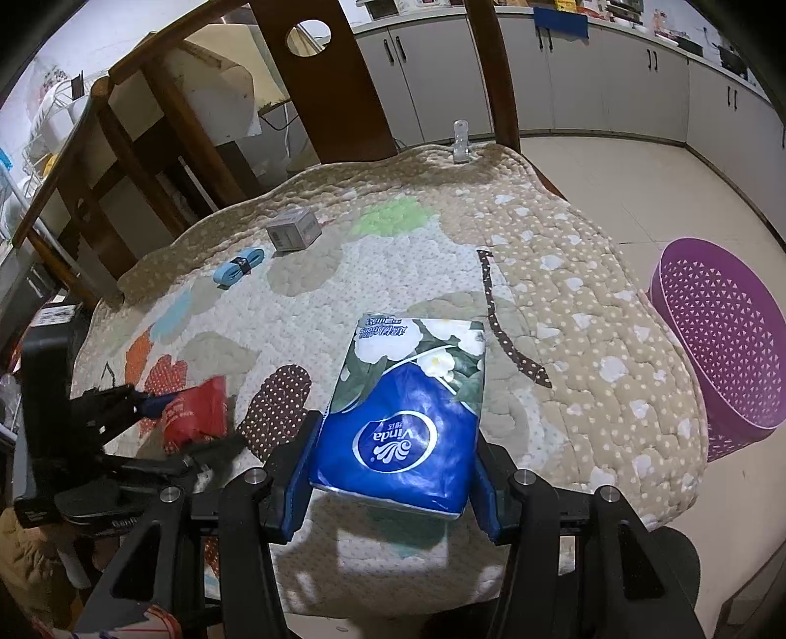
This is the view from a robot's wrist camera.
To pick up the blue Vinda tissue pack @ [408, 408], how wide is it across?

5.0 centimeters

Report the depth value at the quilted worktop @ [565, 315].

16.3 centimeters

